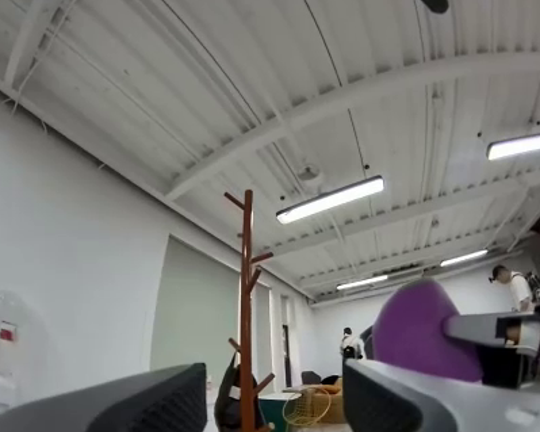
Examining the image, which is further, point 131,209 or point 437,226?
point 437,226

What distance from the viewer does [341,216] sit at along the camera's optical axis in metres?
2.739

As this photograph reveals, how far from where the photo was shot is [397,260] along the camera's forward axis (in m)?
3.617

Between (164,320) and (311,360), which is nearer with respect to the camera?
(164,320)

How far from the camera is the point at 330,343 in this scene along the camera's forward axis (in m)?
4.137

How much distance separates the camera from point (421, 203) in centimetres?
248.2

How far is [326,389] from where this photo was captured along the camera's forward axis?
2.321 metres

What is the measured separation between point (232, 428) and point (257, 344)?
2.955 meters

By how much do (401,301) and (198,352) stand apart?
2.305m

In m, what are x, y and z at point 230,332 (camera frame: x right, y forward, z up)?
(-0.547, 2.407, -1.542)

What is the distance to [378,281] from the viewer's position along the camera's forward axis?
4.162 meters

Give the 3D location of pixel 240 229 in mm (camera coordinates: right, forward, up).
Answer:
(-424, 2897, -185)

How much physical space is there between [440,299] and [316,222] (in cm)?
270.1

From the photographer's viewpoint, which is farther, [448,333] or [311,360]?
[311,360]

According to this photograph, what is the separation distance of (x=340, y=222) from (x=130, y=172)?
8.599 feet

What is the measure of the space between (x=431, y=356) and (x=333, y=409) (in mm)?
3189

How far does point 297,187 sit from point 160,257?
164.8cm

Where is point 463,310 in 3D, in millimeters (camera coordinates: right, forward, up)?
(4445, 3195, -1883)

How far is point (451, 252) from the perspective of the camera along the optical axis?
3495 millimetres

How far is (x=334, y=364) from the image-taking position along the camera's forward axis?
12.491 feet

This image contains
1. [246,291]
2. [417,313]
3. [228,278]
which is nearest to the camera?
[417,313]

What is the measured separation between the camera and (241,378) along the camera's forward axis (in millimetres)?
394

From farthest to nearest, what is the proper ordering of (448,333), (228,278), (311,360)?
(311,360)
(228,278)
(448,333)
